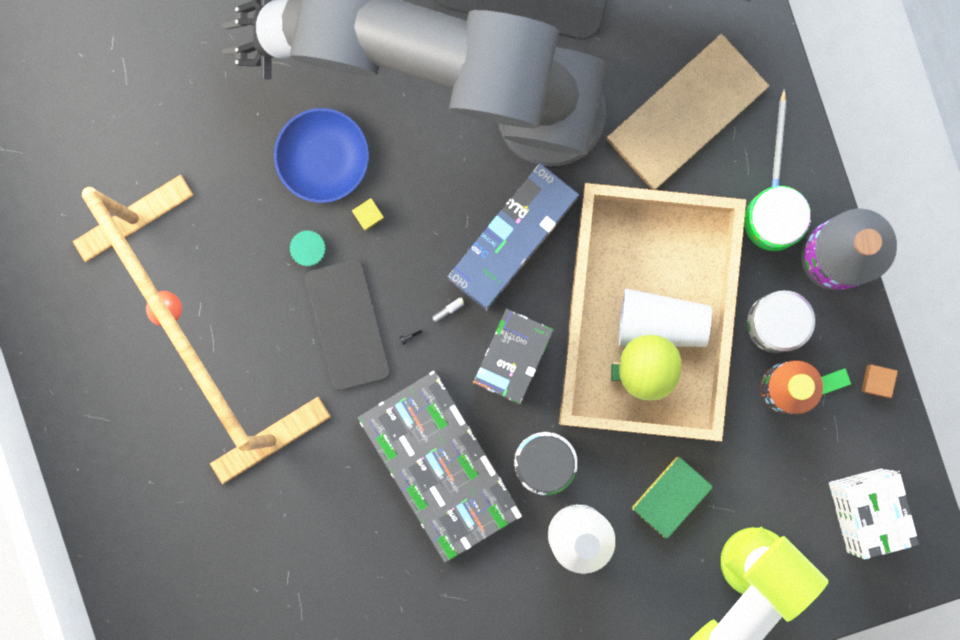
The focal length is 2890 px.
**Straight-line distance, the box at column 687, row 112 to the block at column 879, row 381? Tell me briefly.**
Approximately 0.41 m.

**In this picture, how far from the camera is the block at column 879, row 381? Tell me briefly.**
Depth: 3.61 m.

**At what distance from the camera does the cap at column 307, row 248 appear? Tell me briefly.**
The depth is 3.63 m.

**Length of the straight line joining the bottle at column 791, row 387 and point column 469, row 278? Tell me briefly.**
approx 0.42 m

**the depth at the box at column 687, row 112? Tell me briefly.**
It's roughly 3.63 m from the lens.

